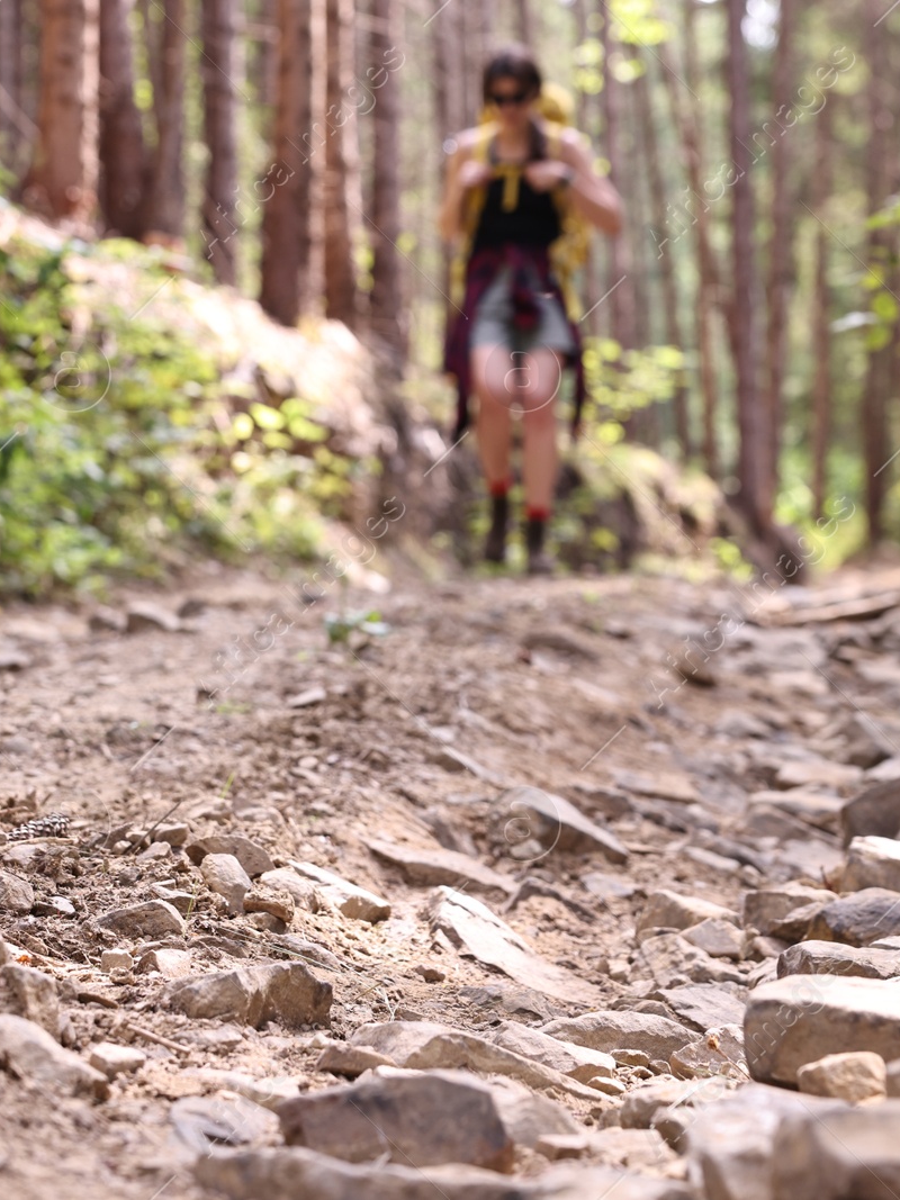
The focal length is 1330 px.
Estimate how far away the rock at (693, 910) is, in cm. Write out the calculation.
Edge pixels: (636, 922), (738, 917)
Real span ~ 21.9 cm
Span in the image = sqrt((738 - 636)**2 + (922 - 917)**2) = 102 px
Distance = focal length * real span / span in the image = 1330 * 21.9 / 102 = 285.6 cm
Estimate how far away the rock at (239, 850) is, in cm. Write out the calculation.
Edge pixels: (187, 843), (274, 864)
Real span ~ 17.9 cm
Span in the image = sqrt((274 - 187)**2 + (864 - 843)**2) = 89 px
Distance = focal length * real span / span in the image = 1330 * 17.9 / 89 = 267.5 cm
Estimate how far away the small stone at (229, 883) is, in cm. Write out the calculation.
Edge pixels: (203, 859), (245, 911)
Real span ~ 12.7 cm
Span in the image = sqrt((245 - 203)**2 + (911 - 859)**2) = 67 px
Distance = focal length * real span / span in the image = 1330 * 12.7 / 67 = 252.1 cm
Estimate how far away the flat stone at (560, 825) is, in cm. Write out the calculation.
Edge pixels: (493, 831), (627, 857)
Real span ~ 34.0 cm
Span in the image = sqrt((627 - 493)**2 + (857 - 831)**2) = 136 px
Distance = focal length * real span / span in the image = 1330 * 34.0 / 136 = 332.5 cm
